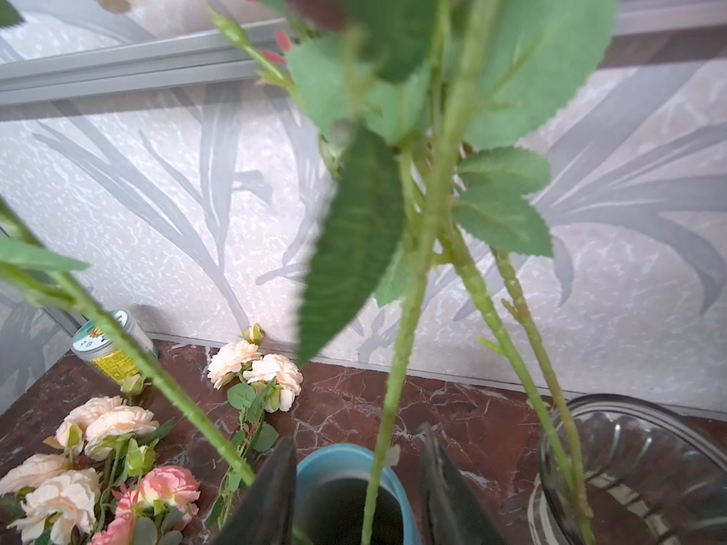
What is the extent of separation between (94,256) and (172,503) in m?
0.385

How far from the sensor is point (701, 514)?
16.3 centimetres

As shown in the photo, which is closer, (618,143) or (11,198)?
(618,143)

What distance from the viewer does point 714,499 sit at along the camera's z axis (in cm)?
15.8

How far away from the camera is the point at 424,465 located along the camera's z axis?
8.7 cm

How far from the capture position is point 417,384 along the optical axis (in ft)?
1.438

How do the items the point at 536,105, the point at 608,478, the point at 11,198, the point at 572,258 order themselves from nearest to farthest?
the point at 536,105 → the point at 608,478 → the point at 572,258 → the point at 11,198

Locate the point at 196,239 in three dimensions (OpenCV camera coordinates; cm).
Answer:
(-23.1, -4.2, 41.7)

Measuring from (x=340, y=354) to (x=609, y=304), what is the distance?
35.3 centimetres

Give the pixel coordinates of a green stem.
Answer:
[394,377]

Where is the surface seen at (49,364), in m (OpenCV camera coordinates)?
(-0.619, 0.169, 0.586)

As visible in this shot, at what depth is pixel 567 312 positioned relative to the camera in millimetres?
359

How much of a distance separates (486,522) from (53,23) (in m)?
0.467

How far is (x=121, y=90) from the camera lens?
10.99 inches

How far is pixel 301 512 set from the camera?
16.5 centimetres

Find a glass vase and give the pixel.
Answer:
(648,477)

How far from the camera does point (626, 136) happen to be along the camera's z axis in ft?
0.810

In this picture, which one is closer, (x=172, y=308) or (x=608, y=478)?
(x=608, y=478)

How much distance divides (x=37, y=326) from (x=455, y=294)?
0.756 metres
